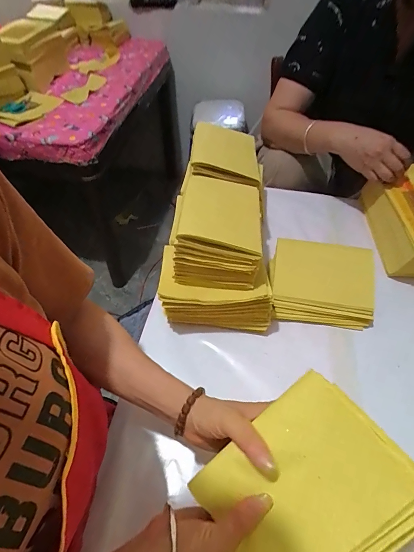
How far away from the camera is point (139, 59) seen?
57.77 inches

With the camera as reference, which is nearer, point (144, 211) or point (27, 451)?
point (27, 451)

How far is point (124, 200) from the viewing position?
2.118 metres

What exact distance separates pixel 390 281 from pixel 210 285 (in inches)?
13.99

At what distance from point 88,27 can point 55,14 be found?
0.185 meters

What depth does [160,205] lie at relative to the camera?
2113 millimetres

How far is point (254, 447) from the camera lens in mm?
278

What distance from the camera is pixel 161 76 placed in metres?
1.779

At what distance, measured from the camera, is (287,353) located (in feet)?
1.668

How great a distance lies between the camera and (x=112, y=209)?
2.098 m

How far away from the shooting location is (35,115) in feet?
3.719

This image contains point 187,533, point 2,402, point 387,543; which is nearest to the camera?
point 2,402

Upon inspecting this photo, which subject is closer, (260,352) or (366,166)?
(260,352)

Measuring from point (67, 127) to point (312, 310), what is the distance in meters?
1.021

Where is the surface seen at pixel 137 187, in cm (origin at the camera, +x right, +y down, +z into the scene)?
(-45.8, -57.8, 210.8)

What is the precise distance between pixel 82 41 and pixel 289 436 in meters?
1.901

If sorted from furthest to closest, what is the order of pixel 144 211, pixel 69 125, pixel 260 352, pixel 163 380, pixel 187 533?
pixel 144 211 > pixel 69 125 > pixel 260 352 > pixel 163 380 > pixel 187 533

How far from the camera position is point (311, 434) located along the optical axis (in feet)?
0.903

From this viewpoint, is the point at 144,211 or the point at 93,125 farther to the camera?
the point at 144,211

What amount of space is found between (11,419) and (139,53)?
1.724m

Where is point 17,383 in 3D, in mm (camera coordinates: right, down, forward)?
(-110, 63, 188)

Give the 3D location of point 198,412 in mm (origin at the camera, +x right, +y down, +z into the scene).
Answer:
(-8, 136, 320)

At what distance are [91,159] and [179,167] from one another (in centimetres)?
109.1
